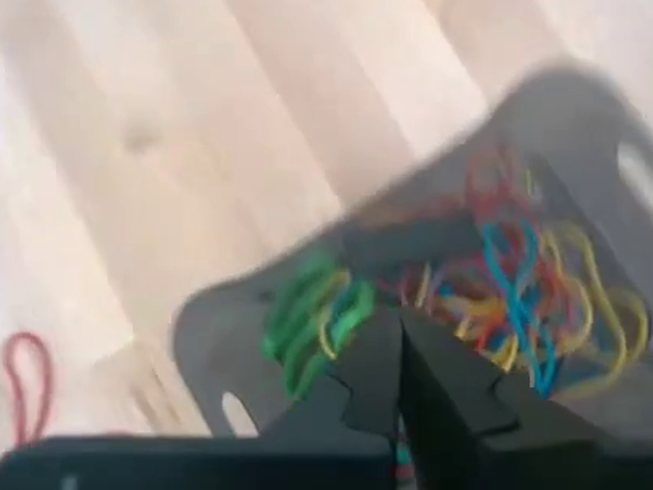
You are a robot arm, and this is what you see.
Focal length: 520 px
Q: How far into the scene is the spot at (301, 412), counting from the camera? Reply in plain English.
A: The spot at (301, 412) has a depth from the camera of 63 millimetres.
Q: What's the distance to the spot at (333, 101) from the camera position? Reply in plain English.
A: The spot at (333, 101) lies at roughly 285 millimetres from the camera.
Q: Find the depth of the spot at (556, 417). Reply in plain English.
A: The camera sees the spot at (556, 417) at a depth of 63 millimetres.
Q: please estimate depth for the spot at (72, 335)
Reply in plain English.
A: The depth of the spot at (72, 335) is 309 millimetres.
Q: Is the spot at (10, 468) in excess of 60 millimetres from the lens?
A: no
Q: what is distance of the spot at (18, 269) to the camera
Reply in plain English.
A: Seen from the camera, the spot at (18, 269) lies at a depth of 320 millimetres.
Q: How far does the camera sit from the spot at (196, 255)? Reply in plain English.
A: The distance from the camera to the spot at (196, 255) is 296 millimetres.
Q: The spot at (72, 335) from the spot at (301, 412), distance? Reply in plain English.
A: The actual distance between the spot at (72, 335) and the spot at (301, 412) is close to 288 millimetres.
